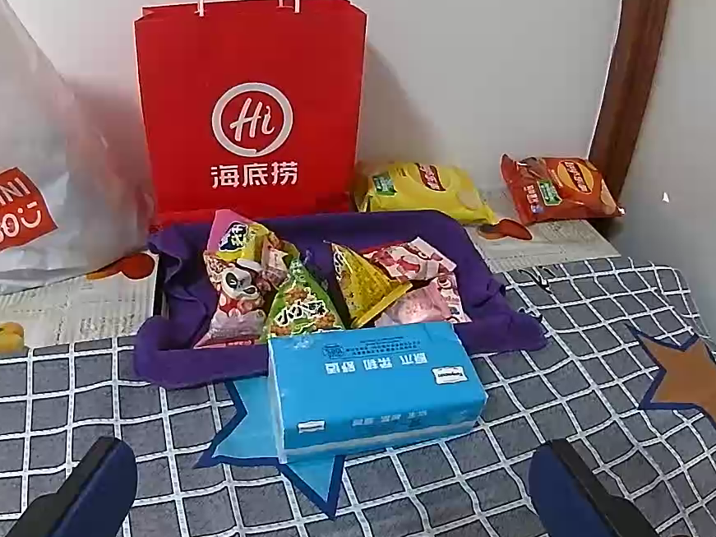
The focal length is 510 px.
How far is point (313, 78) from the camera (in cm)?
47.9
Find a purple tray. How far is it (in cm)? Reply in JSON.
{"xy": [166, 356], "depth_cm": 39.9}
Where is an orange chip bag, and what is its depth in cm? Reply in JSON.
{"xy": [549, 189], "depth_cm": 68.1}
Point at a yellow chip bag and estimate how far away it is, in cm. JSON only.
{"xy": [404, 185], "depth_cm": 63.0}
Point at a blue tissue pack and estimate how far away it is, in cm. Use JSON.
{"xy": [348, 390], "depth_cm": 35.9}
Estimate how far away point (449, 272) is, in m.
0.516
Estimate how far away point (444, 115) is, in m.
0.674
